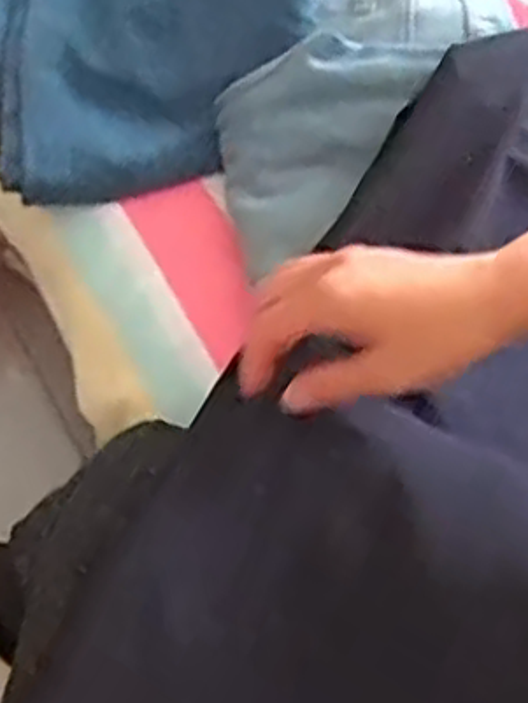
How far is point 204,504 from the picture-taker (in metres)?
0.53

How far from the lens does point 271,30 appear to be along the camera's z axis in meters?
0.66

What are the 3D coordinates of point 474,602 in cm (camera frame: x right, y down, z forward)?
(9.5, 11.2, 48.1)

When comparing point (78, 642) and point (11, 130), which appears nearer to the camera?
point (78, 642)

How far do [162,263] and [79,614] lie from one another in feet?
0.75

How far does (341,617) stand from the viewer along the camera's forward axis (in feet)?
1.61

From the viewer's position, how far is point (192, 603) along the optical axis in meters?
0.51

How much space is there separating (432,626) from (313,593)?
0.185ft

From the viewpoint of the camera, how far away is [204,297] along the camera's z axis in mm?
641

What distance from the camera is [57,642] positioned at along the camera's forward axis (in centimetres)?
50.4

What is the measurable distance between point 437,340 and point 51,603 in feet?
0.71

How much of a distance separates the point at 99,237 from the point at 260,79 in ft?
0.47

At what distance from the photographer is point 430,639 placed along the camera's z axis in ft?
1.57

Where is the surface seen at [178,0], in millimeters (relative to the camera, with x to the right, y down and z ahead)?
(-56, -227, 660)

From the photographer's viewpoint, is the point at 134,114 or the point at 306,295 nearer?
the point at 306,295

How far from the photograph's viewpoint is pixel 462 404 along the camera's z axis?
1.756 ft

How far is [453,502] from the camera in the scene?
1.647 ft

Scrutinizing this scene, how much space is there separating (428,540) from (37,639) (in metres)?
0.18

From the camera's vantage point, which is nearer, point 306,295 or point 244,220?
point 306,295

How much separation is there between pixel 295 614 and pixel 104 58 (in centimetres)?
37.0

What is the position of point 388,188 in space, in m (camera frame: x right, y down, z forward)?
(0.071, -0.093, 0.586)
